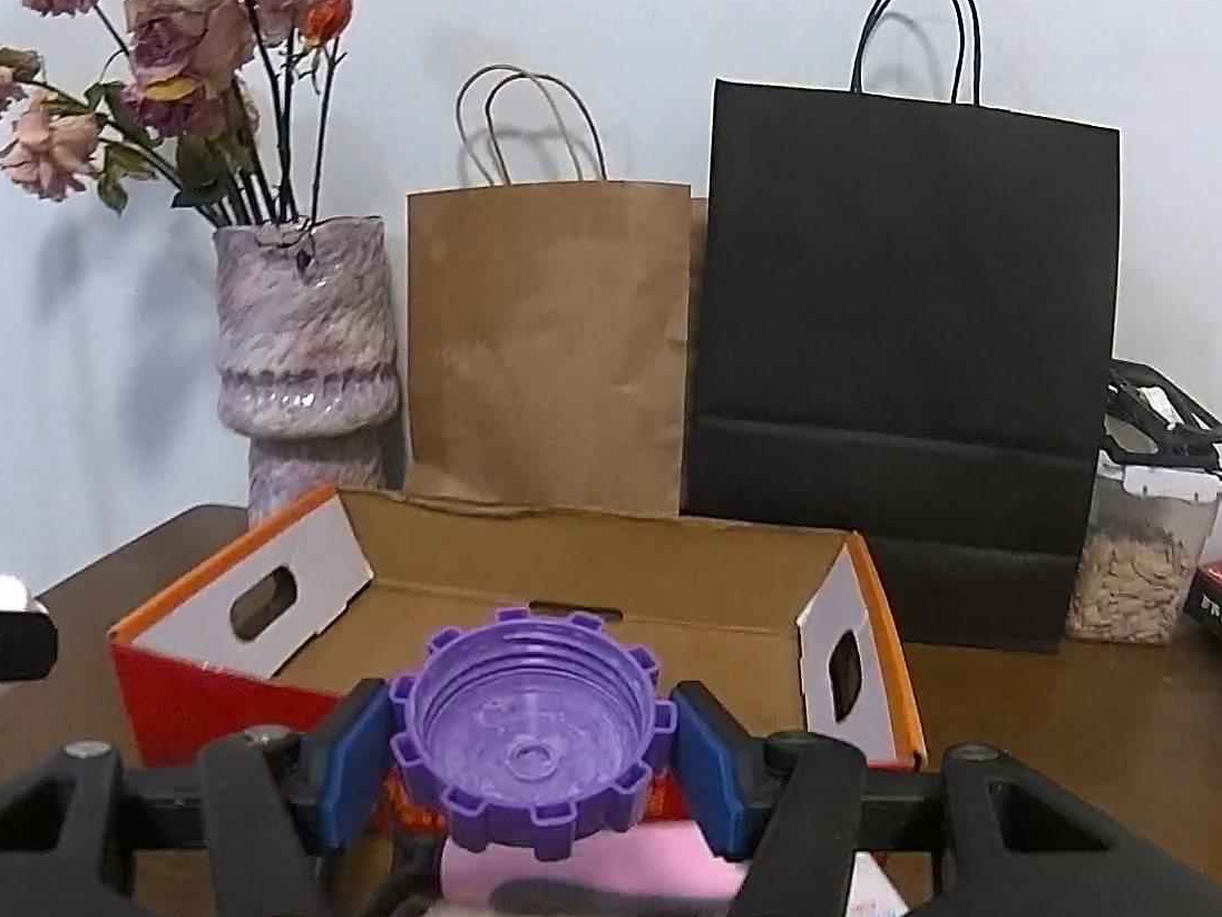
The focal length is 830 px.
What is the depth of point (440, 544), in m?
0.522
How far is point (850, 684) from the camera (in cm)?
35.2
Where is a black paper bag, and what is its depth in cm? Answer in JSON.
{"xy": [910, 269], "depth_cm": 42.2}
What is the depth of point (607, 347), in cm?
52.3
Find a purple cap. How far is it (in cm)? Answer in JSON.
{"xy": [533, 727], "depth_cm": 14.0}
